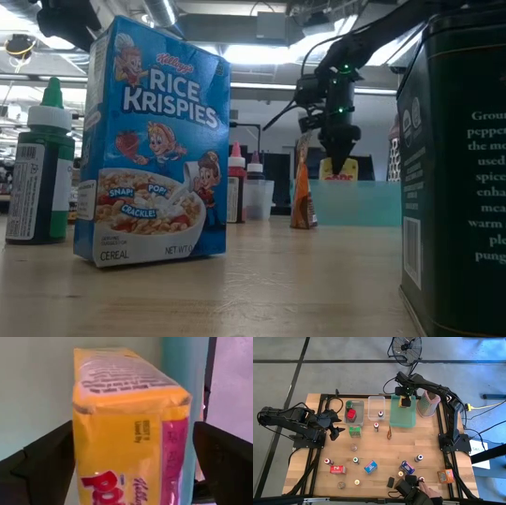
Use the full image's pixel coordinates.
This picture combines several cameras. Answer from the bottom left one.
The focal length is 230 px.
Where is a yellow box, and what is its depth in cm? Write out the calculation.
Pixel: (128, 433)
Opposite edges: (73, 434), (187, 434)
Span in the image = 187 - 73 = 114 px
True span ~ 3.8 cm
Distance = focal length * true span / span in the image = 230 * 3.8 / 114 = 7.7 cm
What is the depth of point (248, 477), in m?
0.069
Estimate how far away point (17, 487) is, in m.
0.054
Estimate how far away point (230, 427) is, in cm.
125.6
